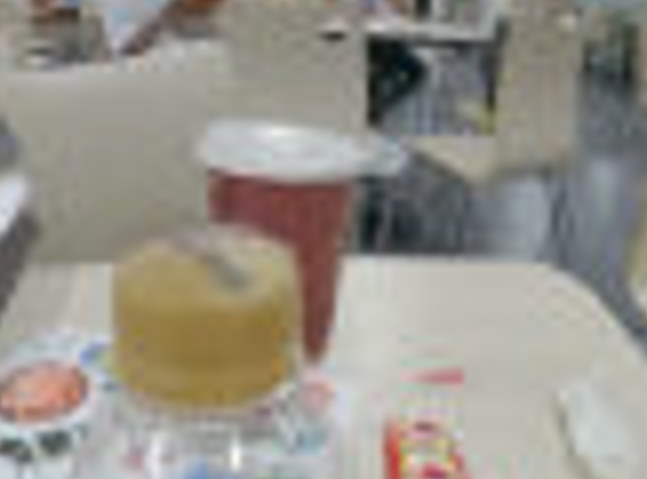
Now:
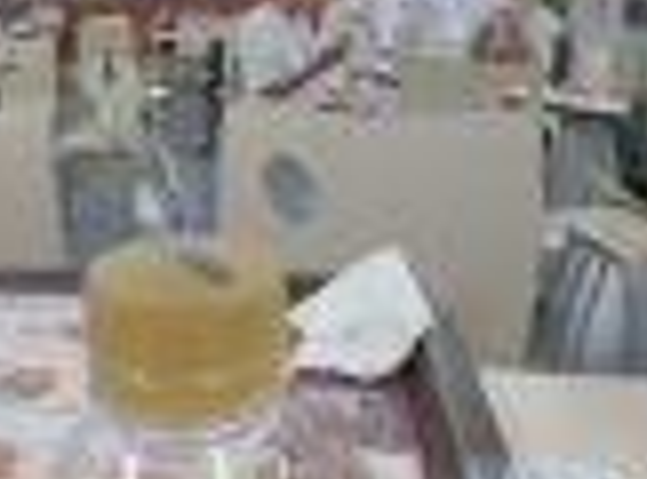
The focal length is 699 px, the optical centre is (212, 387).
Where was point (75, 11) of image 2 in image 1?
out of view
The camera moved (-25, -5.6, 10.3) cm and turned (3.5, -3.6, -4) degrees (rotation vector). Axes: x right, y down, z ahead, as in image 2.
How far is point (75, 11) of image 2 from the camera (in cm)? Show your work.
Same point in image 1: out of view, so can't triangulate
Depth: about 582.6 cm
